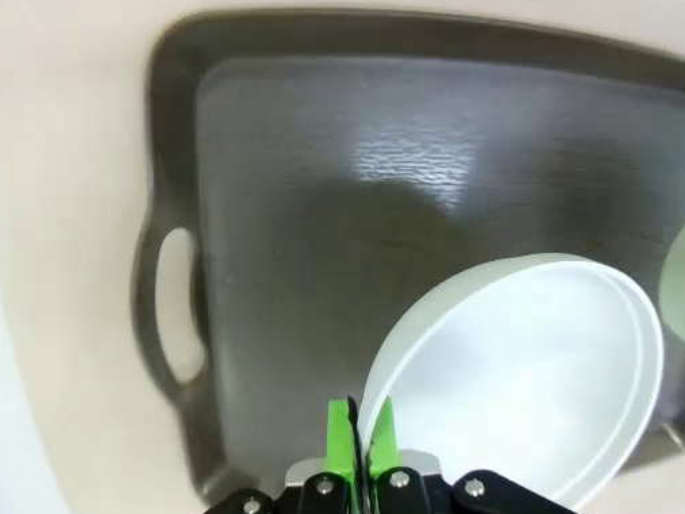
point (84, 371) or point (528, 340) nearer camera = point (528, 340)
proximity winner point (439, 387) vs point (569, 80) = point (439, 387)
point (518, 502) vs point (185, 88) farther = point (185, 88)
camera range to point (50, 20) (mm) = 191
